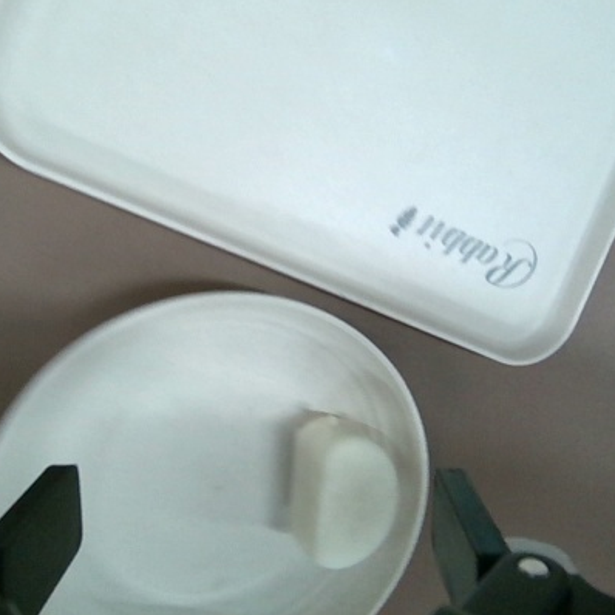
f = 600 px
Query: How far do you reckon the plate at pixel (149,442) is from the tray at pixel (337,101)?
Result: 17.2 cm
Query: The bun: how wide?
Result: 4.9 cm
